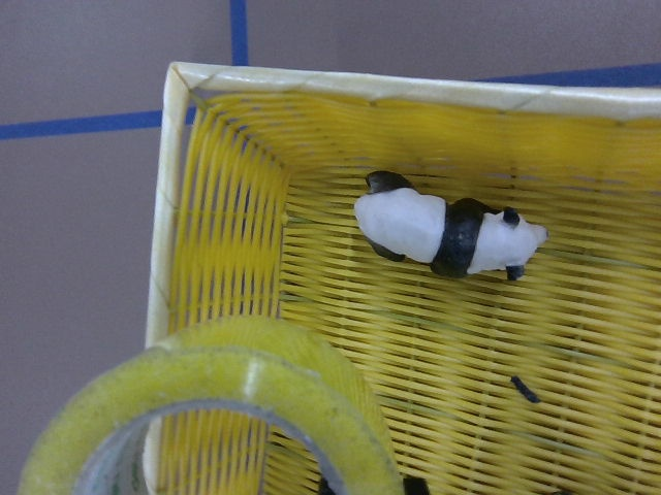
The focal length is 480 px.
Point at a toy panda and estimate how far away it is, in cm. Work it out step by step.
Location: (465, 237)
Endpoints: (355, 205), (529, 257)
Apparent size = sqrt((529 - 355)^2 + (257 - 205)^2) = 182 px
Real size: about 8.1 cm
Depth = focal length * real size / apparent size = 480 * 8.1 / 182 = 21.4 cm
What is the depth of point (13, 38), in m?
0.32
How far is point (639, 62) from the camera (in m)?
0.22
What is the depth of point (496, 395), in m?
0.24
